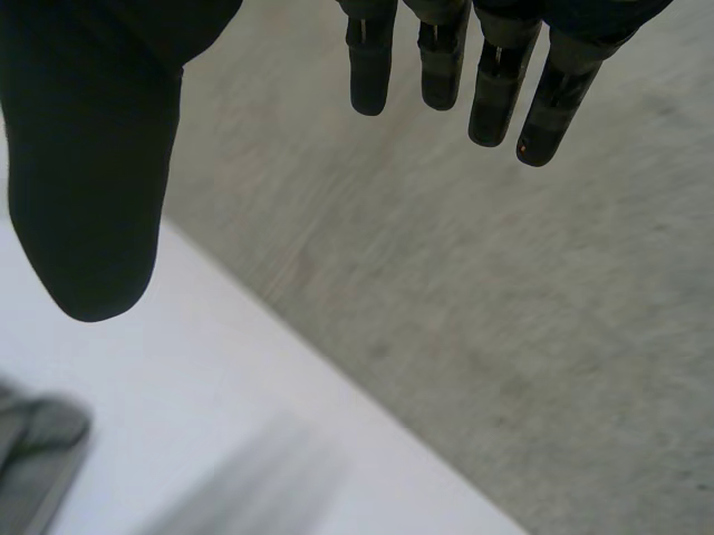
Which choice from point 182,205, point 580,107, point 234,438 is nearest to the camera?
point 234,438

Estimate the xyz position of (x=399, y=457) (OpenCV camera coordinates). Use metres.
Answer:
(0.064, 0.266, 0.600)

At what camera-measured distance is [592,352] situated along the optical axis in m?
0.592

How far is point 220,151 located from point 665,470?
815 millimetres

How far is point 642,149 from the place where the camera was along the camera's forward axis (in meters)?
0.556

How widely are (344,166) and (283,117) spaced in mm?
134

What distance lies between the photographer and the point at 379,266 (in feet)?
2.234

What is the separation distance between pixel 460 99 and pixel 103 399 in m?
0.569

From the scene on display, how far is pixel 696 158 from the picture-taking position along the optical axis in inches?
21.14

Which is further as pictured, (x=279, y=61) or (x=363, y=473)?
(x=279, y=61)

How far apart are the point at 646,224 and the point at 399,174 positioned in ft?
1.097

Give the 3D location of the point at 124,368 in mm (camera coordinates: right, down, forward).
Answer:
(-228, 104, 435)

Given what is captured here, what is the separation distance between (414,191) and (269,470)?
42.3 centimetres

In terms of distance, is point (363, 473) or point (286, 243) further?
point (286, 243)

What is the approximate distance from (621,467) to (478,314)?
0.278m

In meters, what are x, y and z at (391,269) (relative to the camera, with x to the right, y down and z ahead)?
(0.058, 0.008, 0.675)

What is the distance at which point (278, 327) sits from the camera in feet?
2.340

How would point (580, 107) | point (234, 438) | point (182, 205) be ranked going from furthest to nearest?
point (182, 205)
point (580, 107)
point (234, 438)

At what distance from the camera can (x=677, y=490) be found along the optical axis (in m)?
0.571

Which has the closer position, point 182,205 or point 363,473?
point 363,473

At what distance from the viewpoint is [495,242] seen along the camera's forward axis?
2.047 ft

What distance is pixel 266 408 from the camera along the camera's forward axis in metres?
0.517

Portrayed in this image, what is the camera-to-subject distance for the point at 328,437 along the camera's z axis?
54.3cm
